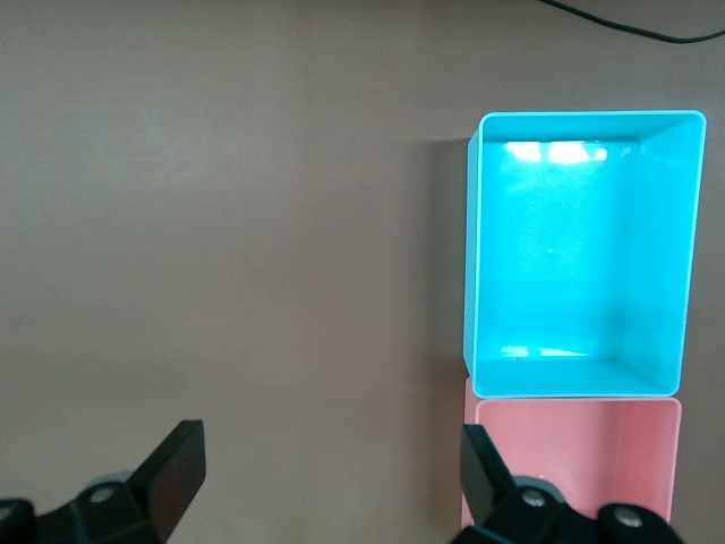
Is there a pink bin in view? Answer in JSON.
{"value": true}
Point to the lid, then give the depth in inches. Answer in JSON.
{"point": null, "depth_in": null}
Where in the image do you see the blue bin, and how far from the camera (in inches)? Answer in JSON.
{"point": [568, 261], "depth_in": 23.1}
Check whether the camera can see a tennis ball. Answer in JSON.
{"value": false}
